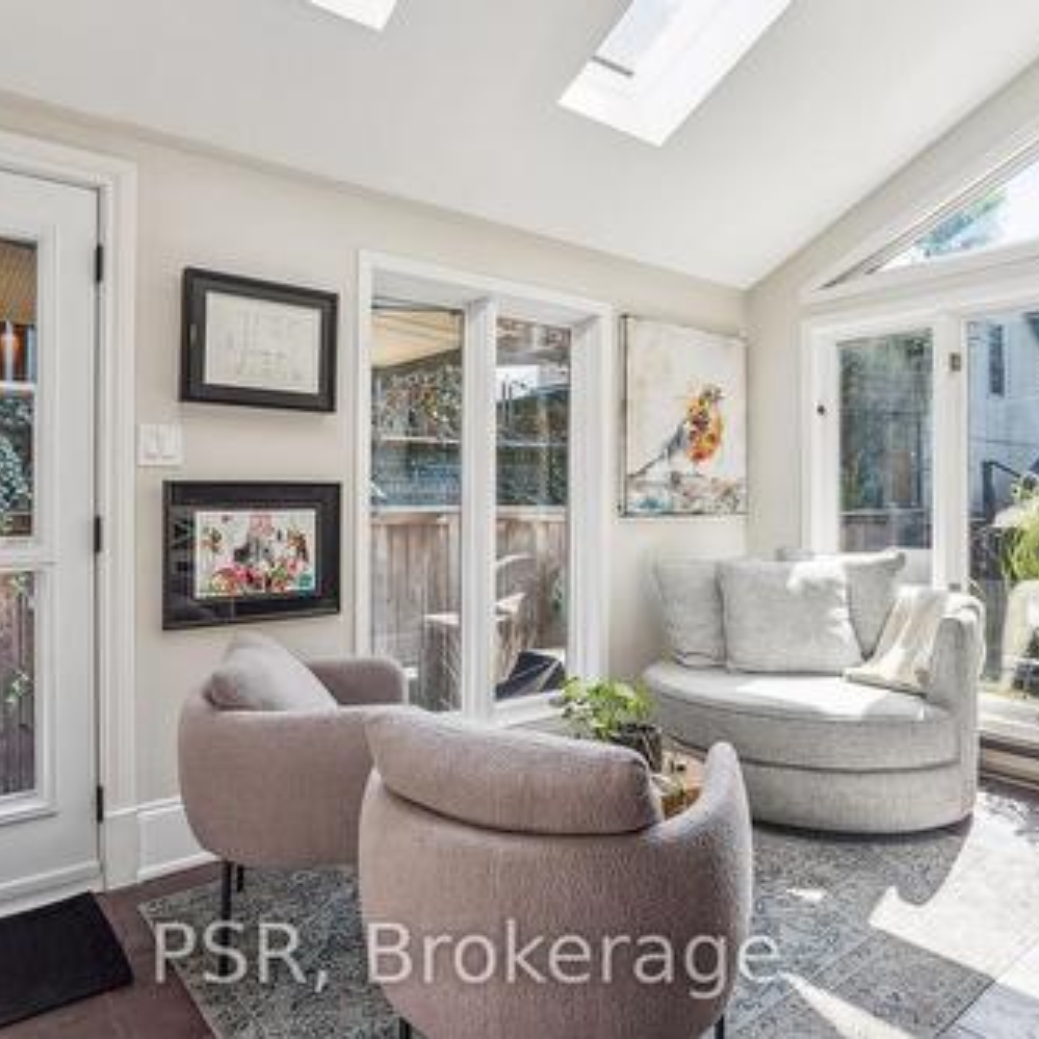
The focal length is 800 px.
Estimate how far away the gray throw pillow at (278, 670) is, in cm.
200.3
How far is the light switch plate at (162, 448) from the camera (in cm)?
238.3
